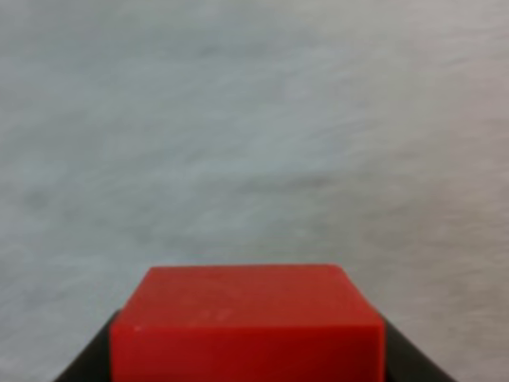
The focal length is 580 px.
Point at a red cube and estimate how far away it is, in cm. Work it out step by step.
Position in the image: (257, 349)
Opposite edges: (111, 349), (383, 349)
Apparent size = 383 - 111 = 272 px
Actual size ≈ 4.3 cm
Depth = focal length × actual size / apparent size = 580 × 4.3 / 272 = 9.2 cm
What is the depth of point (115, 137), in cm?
40.1
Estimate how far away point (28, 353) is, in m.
0.38
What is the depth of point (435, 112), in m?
0.39
